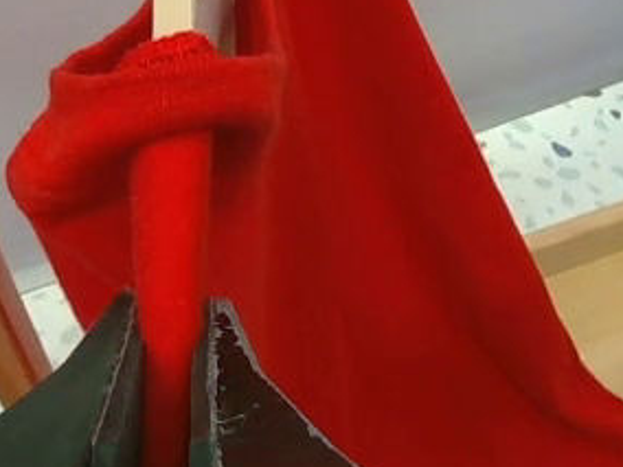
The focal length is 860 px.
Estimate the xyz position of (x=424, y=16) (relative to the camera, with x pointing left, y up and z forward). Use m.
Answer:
(-0.094, 0.182, 0.719)

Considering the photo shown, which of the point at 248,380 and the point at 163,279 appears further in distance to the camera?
the point at 163,279

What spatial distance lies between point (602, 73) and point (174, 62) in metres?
0.802

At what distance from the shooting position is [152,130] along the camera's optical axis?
0.426 feet

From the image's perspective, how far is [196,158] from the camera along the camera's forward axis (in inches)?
5.20

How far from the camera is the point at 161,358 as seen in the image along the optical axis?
0.114m

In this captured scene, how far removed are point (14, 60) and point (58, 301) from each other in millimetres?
213

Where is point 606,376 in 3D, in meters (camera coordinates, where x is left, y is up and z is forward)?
(-0.212, -0.102, 0.653)

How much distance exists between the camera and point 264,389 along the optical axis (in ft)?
0.326

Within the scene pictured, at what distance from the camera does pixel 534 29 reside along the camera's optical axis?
0.794 metres

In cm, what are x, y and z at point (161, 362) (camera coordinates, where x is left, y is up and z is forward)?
(2.0, -1.7, 11.3)

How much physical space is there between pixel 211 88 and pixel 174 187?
17mm

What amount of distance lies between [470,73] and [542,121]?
0.268 feet

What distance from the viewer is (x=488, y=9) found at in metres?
0.748

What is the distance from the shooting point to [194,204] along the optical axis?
0.130 metres

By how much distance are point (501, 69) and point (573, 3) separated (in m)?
0.086

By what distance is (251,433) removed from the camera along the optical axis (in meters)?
0.087

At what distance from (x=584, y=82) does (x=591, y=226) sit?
0.751 feet

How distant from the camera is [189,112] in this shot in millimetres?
131
